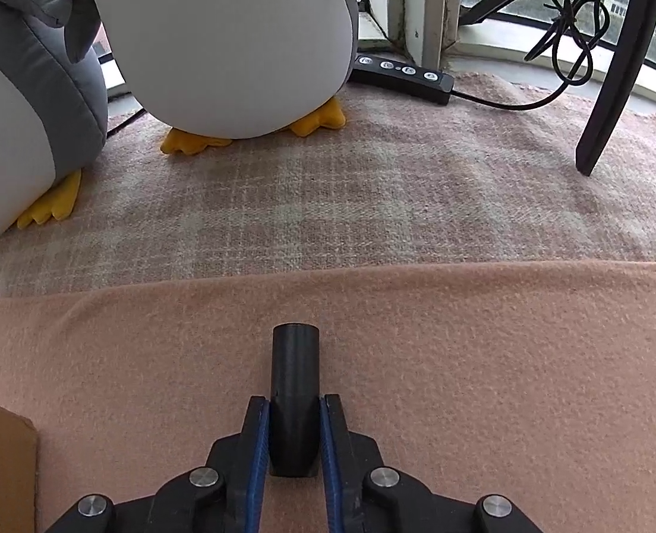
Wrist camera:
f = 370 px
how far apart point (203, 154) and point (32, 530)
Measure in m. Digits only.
0.217
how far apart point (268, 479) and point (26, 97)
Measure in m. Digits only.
0.220
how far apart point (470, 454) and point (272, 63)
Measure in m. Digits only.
0.177
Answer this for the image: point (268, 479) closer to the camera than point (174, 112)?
Yes.
